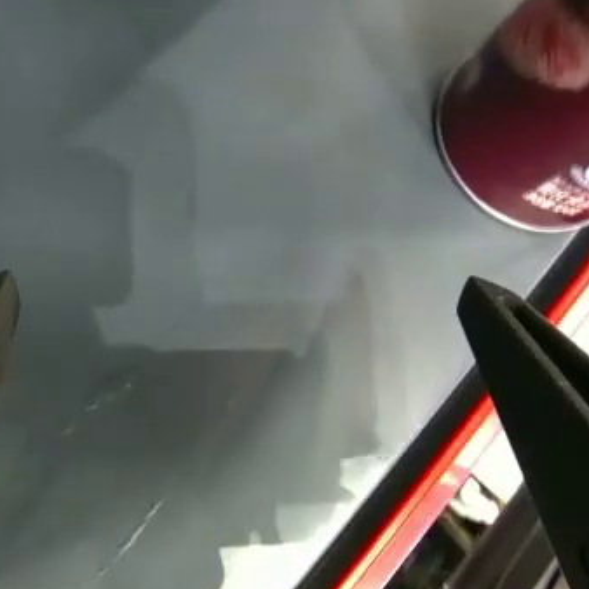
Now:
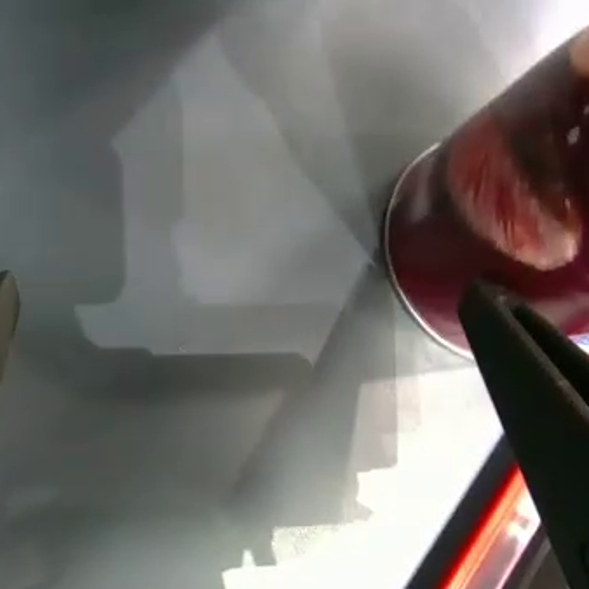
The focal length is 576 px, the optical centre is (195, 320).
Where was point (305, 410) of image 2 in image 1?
[368, 247]
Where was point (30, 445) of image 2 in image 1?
[131, 250]
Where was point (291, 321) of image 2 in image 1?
[360, 173]
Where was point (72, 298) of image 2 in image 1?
[173, 136]
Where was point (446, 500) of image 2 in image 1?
hidden
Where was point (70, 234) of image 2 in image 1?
[175, 83]
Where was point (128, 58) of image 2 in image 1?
out of view
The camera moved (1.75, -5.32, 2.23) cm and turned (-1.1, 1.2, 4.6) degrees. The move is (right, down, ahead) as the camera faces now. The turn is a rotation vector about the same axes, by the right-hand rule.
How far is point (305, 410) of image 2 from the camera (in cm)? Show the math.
In image 1: (368, 247)
Lens distortion: small
Corrected for the turn = (368, 247) rotated by (1.1, -1.2, -4.6) degrees = (349, 223)
Shift in y = 223 − 410 = -187 px
Pixels from centre = 223 − 320 = -97 px
Depth = (focal length × move down − pixels from centre × move ahead) ÷ shift = (576 × (-5.32) − (-97) × 2.23) ÷ (-187) = (-3064.32 − (-216.31)) ÷ (-187) = -2848.01 ÷ (-187) = 15.2 cm
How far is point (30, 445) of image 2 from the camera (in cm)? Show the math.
In image 1: (131, 250)
Lens distortion: small
Corrected for the turn = (131, 250) rotated by (1.1, -1.2, -4.6) degrees = (113, 244)
Shift in y = 244 − 445 = -201 px
Pixels from centre = 244 − 320 = -76 px
Depth = (focal length × move down − pixels from centre × move ahead) ÷ shift = (576 × (-5.32) − (-76) × 2.23) ÷ (-201) = (-3064.32 − (-169.48)) ÷ (-201) = -2894.84 ÷ (-201) = 14.4 cm
